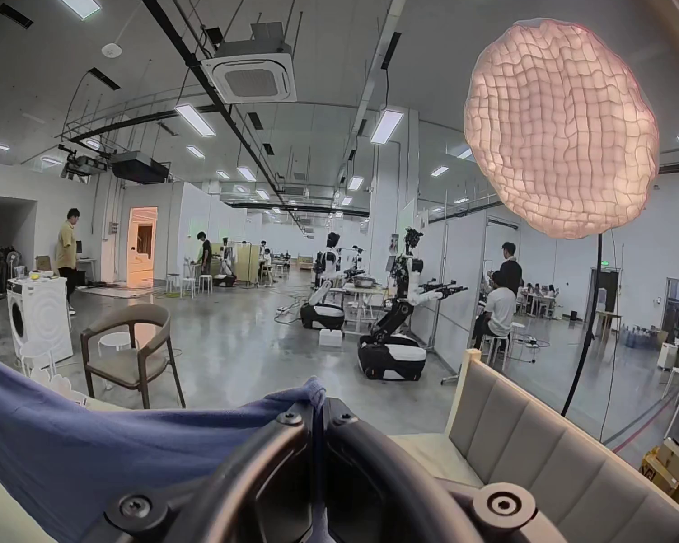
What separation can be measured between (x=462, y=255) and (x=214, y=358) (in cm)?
302.6

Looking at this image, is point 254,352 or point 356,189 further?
point 356,189

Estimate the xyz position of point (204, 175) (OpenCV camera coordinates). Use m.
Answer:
(-4.137, -3.063, 6.940)

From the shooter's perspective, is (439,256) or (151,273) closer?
(439,256)

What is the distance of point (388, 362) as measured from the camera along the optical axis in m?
2.34

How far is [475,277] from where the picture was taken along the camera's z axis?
2.35 m

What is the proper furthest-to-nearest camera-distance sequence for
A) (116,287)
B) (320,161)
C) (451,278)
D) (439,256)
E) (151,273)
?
(320,161) → (151,273) → (116,287) → (439,256) → (451,278)

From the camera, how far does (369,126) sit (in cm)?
583.5

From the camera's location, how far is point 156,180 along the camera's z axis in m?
5.66

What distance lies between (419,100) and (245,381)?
20.198ft

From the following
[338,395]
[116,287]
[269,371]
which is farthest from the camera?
[116,287]

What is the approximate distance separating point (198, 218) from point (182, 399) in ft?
21.12

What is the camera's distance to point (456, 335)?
2.65 m

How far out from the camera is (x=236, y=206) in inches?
278.71

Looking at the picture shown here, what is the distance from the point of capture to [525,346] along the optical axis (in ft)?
12.57

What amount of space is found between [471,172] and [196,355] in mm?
8096

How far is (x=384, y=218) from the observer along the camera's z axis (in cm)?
580.9

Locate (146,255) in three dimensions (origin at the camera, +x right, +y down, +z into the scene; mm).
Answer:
(-5478, -572, 5969)

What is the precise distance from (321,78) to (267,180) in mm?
3459

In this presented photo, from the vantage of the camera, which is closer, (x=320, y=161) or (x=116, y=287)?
(x=116, y=287)

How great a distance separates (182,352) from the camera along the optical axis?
8.162 feet

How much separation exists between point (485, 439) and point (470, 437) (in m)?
0.10

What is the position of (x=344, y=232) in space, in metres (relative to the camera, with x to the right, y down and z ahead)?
(0.164, -1.155, 7.529)
